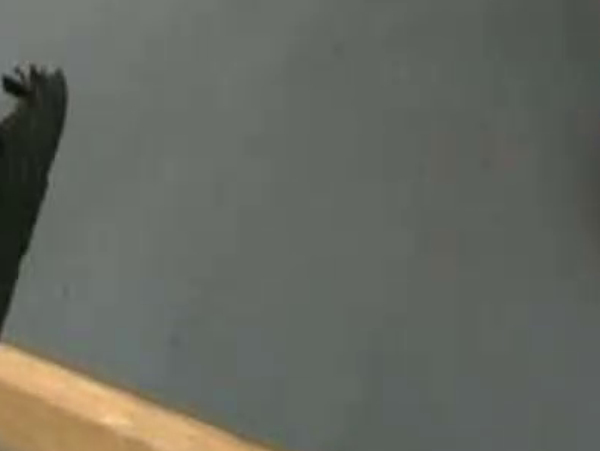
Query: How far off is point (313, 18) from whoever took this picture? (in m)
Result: 0.394 m
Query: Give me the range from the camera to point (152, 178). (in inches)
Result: 11.9 in
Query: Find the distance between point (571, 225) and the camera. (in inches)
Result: 11.0 in
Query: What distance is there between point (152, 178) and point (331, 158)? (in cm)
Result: 7.4 cm
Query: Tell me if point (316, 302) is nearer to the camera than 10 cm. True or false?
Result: False
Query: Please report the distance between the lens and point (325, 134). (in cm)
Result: 32.1 cm
